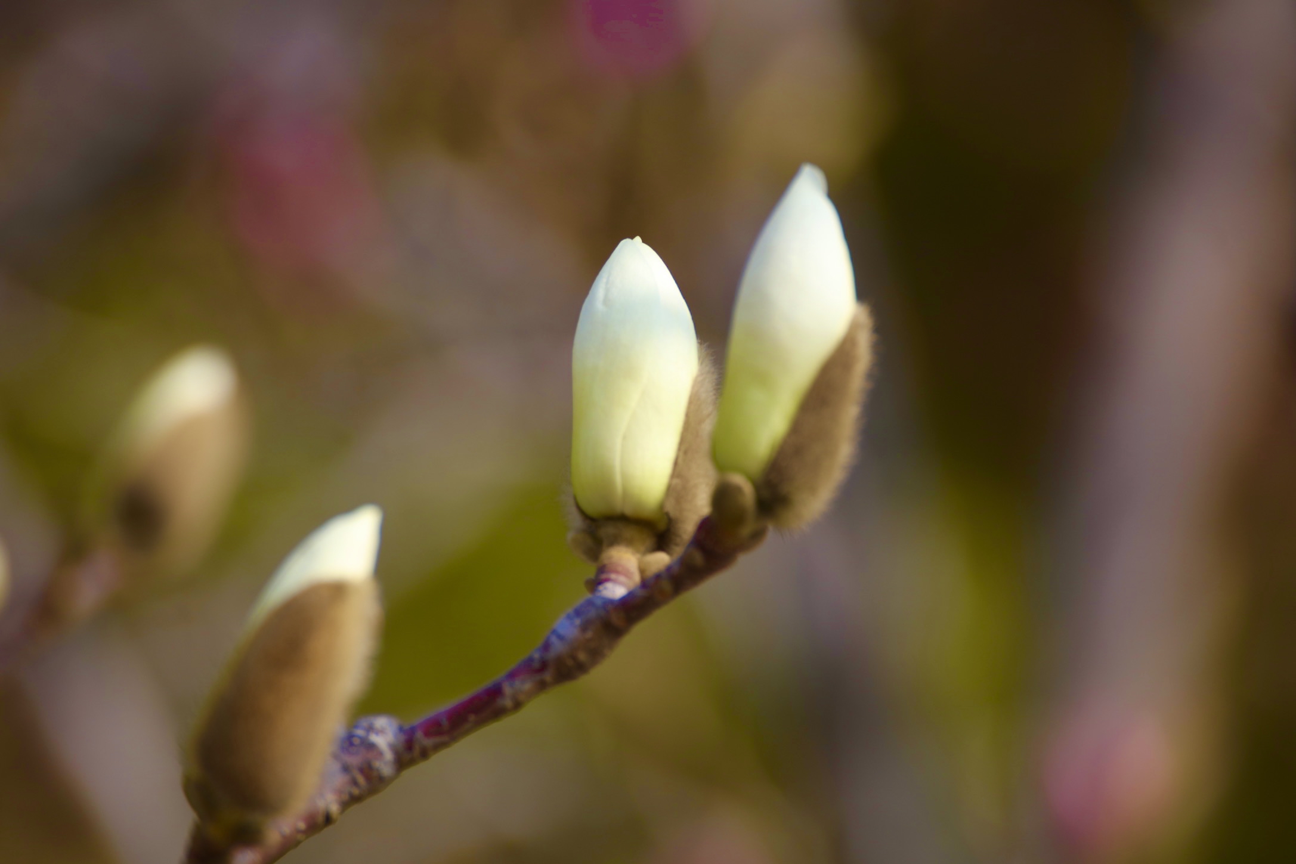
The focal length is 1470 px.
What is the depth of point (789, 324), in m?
0.162
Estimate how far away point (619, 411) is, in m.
0.177
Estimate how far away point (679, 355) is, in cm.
17.8
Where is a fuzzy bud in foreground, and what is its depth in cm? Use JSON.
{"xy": [796, 359], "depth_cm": 16.2}
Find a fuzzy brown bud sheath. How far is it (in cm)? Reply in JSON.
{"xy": [289, 684], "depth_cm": 14.8}
